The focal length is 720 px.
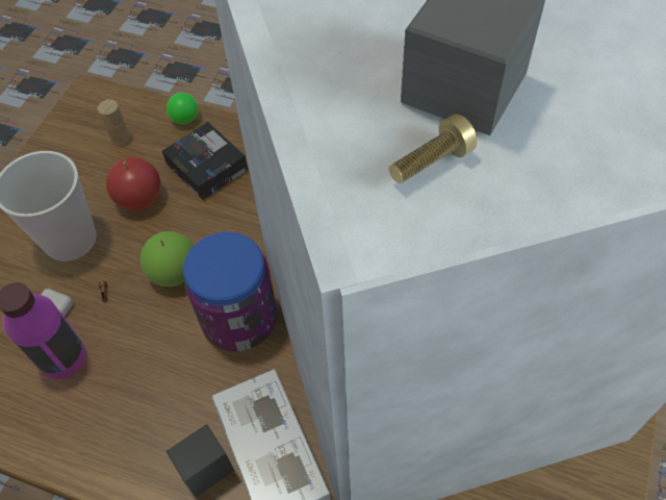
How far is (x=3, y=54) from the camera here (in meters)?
1.918

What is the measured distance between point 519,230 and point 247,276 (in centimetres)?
39.9

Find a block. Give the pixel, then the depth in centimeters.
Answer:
[468,57], 31.3 centimeters

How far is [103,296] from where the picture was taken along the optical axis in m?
0.792

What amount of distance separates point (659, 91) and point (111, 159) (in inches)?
27.83

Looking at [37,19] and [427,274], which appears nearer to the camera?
[427,274]

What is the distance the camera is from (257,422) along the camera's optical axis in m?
0.641

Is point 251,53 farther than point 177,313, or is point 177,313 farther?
point 177,313

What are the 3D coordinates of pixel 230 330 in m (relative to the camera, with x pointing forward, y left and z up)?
(0.712, 0.101, -0.080)

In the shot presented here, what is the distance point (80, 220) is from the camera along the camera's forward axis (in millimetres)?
786

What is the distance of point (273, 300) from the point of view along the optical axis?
2.417 feet

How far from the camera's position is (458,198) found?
325 mm

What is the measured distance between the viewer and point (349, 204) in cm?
32.5

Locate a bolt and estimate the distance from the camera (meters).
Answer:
(447, 143), 0.326 meters

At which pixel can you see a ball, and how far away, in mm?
[182, 108], 907 mm

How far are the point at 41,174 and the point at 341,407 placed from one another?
533 mm

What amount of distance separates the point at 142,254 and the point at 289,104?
0.462 metres

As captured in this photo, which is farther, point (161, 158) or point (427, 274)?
point (161, 158)

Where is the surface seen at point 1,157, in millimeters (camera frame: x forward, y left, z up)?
(1720, 792, 220)

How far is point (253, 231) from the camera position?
84.2 cm

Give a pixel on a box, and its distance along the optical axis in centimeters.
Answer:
(205,160), 86.7 centimeters
